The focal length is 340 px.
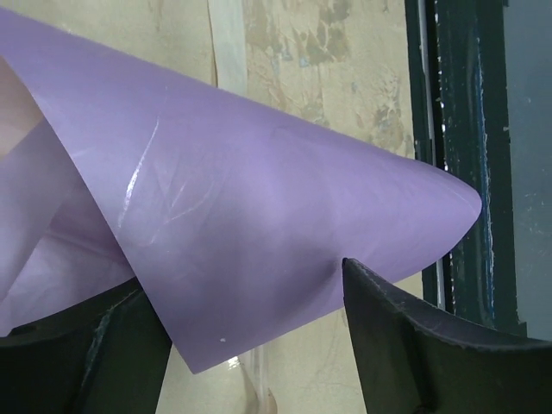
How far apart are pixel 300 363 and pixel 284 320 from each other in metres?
0.139

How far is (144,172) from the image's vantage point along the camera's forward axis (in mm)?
106

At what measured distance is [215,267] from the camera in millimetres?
121

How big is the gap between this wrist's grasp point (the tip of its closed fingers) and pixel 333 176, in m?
0.050

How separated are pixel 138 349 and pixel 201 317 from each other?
2.9cm

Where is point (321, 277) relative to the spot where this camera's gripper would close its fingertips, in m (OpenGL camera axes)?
(0.026, -0.006, -0.003)

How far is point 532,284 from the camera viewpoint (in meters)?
0.414

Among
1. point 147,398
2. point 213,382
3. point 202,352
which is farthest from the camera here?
point 213,382

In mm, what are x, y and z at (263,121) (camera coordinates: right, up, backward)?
(-7, 37, -139)

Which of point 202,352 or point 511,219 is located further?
point 511,219

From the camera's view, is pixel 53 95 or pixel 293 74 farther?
pixel 293 74

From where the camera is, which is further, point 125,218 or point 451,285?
point 451,285

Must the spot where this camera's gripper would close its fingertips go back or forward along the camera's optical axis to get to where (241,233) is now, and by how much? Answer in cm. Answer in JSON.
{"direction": "back", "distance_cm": 2.5}

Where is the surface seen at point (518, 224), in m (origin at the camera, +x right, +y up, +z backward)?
(0.286, -0.018, -0.401)

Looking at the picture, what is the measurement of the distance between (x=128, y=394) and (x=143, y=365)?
0.011m

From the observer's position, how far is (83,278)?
0.473 ft

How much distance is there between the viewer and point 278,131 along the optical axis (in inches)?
5.50

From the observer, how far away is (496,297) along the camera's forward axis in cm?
38.1

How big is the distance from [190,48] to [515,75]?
38.7 cm

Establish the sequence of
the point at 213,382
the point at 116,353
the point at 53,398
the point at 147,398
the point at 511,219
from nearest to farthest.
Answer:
the point at 53,398 → the point at 116,353 → the point at 147,398 → the point at 213,382 → the point at 511,219

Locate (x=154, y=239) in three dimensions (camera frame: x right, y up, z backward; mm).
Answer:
(-41, -10, -108)

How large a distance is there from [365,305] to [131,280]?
0.078 metres

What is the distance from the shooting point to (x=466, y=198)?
215 millimetres

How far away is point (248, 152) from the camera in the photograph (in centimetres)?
12.6

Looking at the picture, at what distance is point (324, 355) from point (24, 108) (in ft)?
0.891

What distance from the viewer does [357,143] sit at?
17.8 cm

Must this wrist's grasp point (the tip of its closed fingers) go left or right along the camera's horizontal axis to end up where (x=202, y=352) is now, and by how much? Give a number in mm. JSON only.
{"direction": "left", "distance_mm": 23}
